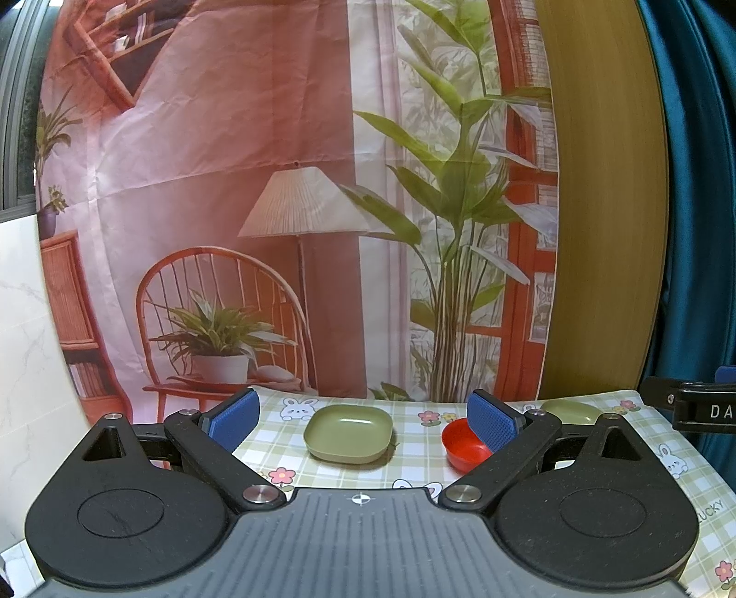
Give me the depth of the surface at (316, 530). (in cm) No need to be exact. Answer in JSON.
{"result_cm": 5}
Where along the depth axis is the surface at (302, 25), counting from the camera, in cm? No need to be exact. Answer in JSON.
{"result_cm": 47}
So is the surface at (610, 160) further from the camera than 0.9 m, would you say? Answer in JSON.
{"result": false}
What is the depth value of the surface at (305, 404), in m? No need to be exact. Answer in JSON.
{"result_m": 0.69}
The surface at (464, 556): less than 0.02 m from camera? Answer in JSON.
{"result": false}
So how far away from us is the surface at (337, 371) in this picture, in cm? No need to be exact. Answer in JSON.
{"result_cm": 74}
